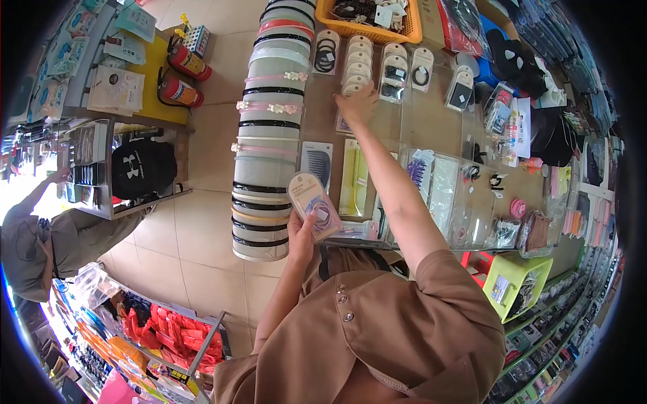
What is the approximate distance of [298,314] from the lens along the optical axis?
261 mm

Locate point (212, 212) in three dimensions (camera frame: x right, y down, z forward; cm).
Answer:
(-69.5, 6.5, 128.2)

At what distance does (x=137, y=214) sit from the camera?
1036 mm

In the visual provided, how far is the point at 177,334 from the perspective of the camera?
1173mm

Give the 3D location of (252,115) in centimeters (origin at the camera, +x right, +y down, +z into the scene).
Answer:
(-12.9, -18.2, 38.8)

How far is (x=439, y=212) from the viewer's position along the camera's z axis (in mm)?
588

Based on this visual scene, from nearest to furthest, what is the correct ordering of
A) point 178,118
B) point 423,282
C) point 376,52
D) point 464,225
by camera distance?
point 423,282, point 376,52, point 464,225, point 178,118

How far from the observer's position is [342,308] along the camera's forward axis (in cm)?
24.4

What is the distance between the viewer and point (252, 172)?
1.352 feet

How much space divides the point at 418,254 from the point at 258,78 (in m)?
0.44

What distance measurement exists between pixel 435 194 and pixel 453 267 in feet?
1.40

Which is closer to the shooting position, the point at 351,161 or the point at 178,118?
the point at 351,161

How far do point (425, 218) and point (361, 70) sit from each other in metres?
0.40

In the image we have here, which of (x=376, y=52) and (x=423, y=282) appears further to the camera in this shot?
(x=376, y=52)

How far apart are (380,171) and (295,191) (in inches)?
6.70

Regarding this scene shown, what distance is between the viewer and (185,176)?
122.3 centimetres

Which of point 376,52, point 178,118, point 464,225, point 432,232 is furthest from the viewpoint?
point 178,118

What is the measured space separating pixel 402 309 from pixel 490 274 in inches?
50.17

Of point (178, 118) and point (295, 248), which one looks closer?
point (295, 248)

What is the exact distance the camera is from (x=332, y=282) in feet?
1.15

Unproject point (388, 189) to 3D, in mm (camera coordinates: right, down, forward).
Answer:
(130, -23, 350)

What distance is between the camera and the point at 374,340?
0.574 ft

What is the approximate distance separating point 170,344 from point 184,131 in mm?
1717
